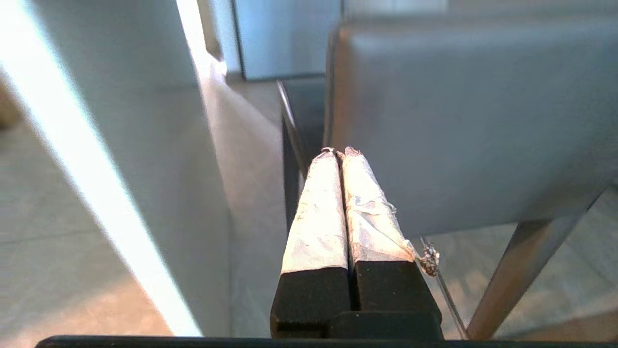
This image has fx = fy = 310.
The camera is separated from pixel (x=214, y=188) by 0.868m.
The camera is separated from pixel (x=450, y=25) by 0.223m.
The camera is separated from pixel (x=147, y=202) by 0.349m.
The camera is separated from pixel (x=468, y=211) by 0.367m.
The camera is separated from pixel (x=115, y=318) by 0.854m.
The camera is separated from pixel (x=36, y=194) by 1.228m.
